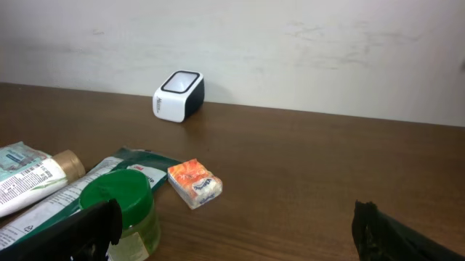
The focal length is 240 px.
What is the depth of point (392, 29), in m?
0.484
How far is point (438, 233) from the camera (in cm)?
28.9
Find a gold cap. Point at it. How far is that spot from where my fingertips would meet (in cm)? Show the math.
Where the fingertips would meet: at (229, 216), depth: about 9.5 cm
Gold cap: at (67, 159), depth: about 34.7 cm
Forward = object depth - fingertip depth = 34.7 - 9.5 = 25.2 cm
Right of the fingertips: about -24.2 cm
Down from the fingertips: about 0.9 cm
Distance = sqrt(forward^2 + right^2 + down^2) = sqrt(25.2^2 + (-24.2)^2 + 0.9^2) = 34.9 cm
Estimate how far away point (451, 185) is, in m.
0.367
